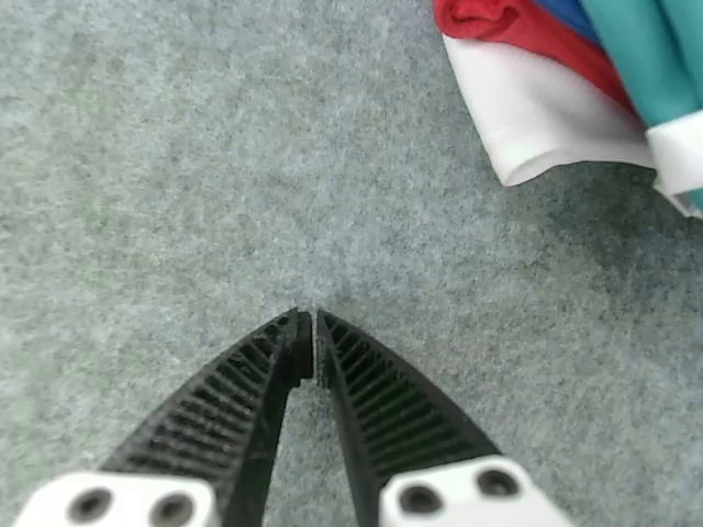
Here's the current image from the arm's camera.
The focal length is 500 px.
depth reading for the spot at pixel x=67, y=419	12.8 centimeters
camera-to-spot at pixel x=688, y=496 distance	14.4 centimeters
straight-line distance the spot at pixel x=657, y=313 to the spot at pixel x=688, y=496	5.4 centimeters
